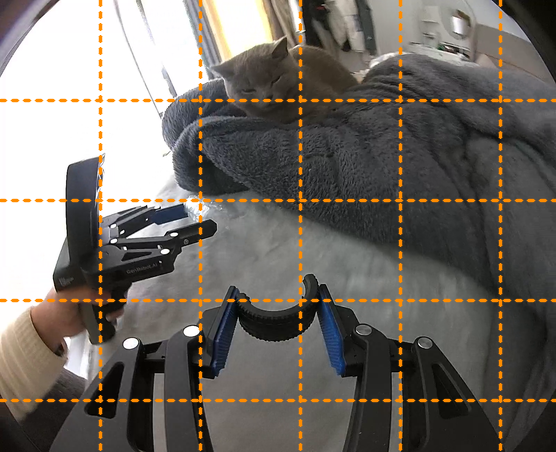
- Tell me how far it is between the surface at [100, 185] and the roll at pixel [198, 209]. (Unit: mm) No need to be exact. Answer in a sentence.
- Going straight from the surface at [100, 185] to the roll at pixel [198, 209] covers 116 mm.
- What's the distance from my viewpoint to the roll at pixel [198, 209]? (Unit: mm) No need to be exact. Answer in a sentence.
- The distance from the camera to the roll at pixel [198, 209] comes out to 229 mm.
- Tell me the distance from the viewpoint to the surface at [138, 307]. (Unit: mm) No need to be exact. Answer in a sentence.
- The camera is separated from the surface at [138, 307] by 207 mm.
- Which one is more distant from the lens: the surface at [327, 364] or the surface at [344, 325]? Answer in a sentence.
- From the camera's viewpoint, the farther of the surface at [327, 364] and the surface at [344, 325] is the surface at [327, 364].
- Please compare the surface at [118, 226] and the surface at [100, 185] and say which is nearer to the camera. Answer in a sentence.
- Measured from the camera, the closer of the surface at [118, 226] and the surface at [100, 185] is the surface at [100, 185].
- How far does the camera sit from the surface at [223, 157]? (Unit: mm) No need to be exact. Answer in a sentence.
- The estimated depth of the surface at [223, 157] from the camera is 246 mm.
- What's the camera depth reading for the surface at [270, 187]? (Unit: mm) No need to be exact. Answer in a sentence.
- From where the picture was taken, the surface at [270, 187] is about 241 mm away.
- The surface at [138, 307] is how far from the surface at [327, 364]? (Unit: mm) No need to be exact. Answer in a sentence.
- The vector from the surface at [327, 364] to the surface at [138, 307] has a length of 218 mm.
